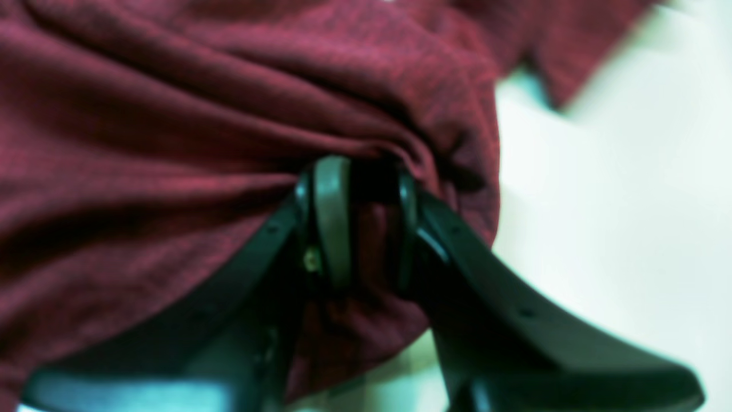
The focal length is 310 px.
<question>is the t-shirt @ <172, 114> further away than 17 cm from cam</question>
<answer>No.</answer>
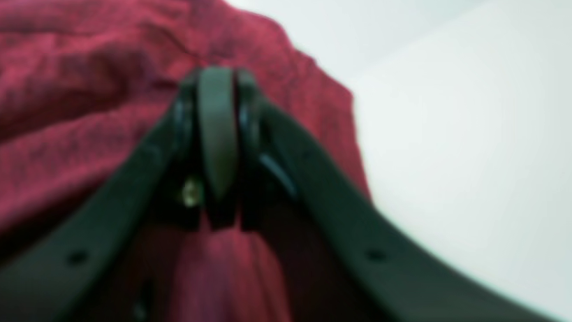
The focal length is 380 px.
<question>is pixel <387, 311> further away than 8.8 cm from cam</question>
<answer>No.</answer>
